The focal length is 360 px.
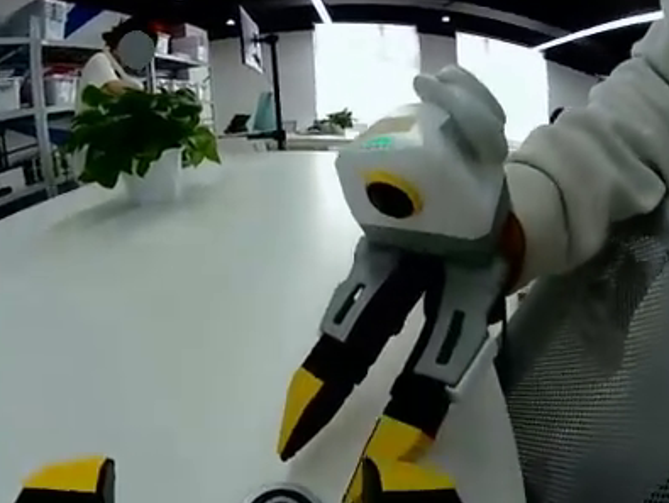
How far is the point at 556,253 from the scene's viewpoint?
8.75 inches

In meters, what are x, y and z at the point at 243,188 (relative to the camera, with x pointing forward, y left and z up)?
(0.905, 0.233, 0.167)

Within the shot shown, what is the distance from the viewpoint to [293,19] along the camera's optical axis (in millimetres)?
4841

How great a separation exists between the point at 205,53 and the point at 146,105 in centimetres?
426.5

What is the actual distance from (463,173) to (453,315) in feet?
0.21

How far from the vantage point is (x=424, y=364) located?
0.506ft

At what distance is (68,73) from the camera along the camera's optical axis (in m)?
2.27

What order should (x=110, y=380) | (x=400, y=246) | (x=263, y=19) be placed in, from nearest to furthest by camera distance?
(x=400, y=246), (x=110, y=380), (x=263, y=19)

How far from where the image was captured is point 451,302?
16.5cm

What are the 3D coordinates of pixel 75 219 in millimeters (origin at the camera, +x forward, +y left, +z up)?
(678, 595, 96)

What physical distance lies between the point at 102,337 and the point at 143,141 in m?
0.54

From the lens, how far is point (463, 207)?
0.15 metres

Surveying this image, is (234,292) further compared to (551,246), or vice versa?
(234,292)

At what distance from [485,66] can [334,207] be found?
559.2cm

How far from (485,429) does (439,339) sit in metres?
0.11

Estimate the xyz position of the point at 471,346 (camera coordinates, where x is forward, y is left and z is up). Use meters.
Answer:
(0.148, -0.063, -0.039)

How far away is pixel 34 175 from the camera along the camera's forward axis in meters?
1.98

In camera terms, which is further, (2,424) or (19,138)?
(19,138)

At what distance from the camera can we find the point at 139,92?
2.160 ft

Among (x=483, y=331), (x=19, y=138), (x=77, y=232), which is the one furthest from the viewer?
(x=19, y=138)

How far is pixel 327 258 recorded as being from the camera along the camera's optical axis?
47.3cm

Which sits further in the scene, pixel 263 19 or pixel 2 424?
pixel 263 19

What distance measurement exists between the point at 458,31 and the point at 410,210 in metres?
6.07
